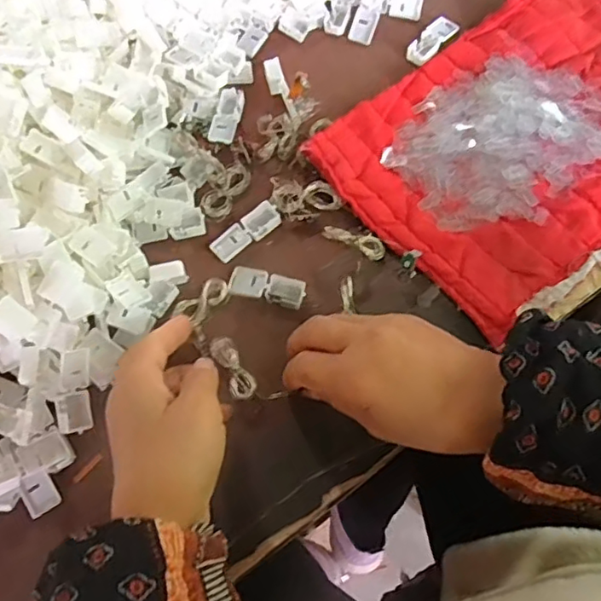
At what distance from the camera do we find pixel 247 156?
45.3cm

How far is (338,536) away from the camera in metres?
0.89

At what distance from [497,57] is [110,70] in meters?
0.31

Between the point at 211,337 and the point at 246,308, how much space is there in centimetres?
3.3

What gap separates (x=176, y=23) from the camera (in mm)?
468

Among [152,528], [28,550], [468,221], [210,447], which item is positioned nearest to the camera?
[152,528]

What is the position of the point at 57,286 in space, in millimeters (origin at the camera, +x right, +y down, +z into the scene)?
(-153, -9, 359)

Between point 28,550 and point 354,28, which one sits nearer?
point 28,550

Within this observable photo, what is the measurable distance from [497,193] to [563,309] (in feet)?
0.32

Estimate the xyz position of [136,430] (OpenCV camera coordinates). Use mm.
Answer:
(-81, 65, 285)

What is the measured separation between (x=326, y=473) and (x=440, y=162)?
246 mm

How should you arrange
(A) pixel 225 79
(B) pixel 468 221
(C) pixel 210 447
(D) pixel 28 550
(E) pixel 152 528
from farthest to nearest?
(A) pixel 225 79 → (B) pixel 468 221 → (D) pixel 28 550 → (C) pixel 210 447 → (E) pixel 152 528

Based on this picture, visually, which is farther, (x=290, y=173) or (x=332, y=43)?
(x=332, y=43)

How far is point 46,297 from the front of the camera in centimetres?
35.7

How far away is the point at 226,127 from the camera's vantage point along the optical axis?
462 millimetres

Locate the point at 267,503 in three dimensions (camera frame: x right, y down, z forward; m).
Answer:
(-0.021, 0.127, 0.361)

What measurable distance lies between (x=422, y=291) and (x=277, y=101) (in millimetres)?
205

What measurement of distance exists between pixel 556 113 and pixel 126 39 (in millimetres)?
346

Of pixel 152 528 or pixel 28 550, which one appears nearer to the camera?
pixel 152 528

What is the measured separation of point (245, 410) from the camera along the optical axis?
384mm

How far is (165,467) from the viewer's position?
0.914 feet

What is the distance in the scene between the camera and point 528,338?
0.31 metres

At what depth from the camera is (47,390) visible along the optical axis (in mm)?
375
